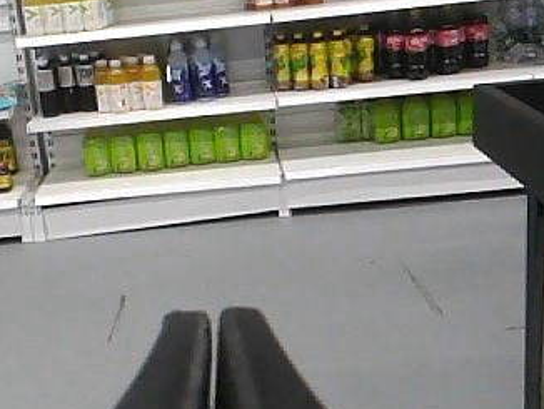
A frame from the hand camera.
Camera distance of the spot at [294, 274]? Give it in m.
2.426 metres

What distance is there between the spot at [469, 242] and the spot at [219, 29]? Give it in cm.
118.6 centimetres

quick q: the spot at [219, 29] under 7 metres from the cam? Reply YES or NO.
YES

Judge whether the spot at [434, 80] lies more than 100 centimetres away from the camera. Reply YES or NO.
YES

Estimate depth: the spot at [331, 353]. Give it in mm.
1995 millimetres

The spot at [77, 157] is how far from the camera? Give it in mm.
3155 millimetres

